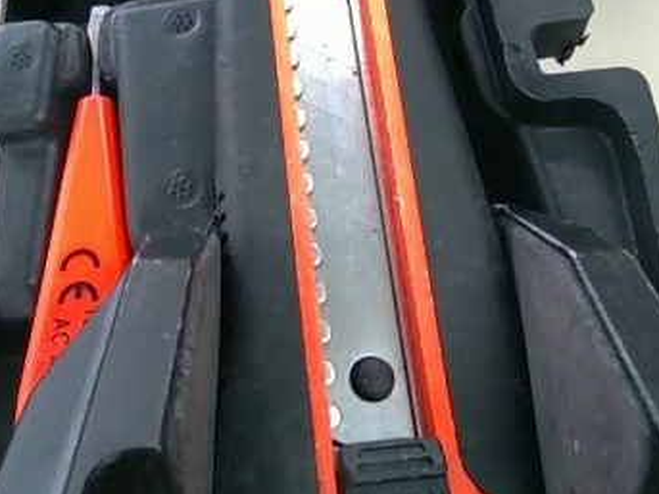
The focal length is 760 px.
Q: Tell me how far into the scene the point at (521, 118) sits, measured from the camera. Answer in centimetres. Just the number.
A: 10.8
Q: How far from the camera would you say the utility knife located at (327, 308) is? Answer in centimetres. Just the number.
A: 9.0
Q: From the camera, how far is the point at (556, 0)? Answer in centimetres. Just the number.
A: 10.8
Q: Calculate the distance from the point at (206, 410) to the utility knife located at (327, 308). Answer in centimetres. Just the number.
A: 2.1
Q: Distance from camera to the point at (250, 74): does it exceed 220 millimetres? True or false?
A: false
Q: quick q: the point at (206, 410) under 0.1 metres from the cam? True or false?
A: true
